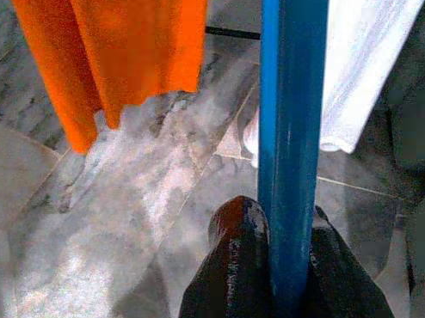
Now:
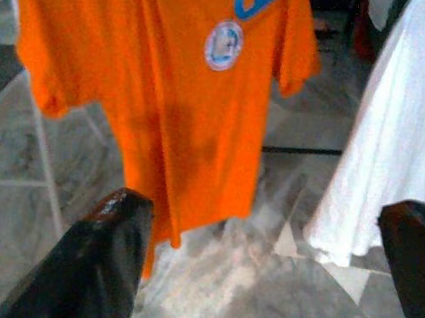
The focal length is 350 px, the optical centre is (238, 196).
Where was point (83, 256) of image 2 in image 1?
on the gripper
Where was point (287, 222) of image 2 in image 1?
[234, 120]
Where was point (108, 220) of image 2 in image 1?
on the gripper
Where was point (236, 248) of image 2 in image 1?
[175, 147]
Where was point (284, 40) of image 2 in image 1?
out of view
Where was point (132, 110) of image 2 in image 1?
out of view
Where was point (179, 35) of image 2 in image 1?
out of view
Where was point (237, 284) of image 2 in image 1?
[173, 186]
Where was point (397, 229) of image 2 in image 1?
on the gripper
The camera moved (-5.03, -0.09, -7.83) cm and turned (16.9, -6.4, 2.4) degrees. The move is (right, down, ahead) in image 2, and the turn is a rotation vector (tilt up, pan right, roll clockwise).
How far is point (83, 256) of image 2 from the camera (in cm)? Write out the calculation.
Match in image 1: it moves with the camera, so can't triangulate
Estimated depth ~ 6.4 cm
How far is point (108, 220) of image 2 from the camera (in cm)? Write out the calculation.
Match in image 1: it moves with the camera, so can't triangulate
Estimated depth ~ 7.6 cm
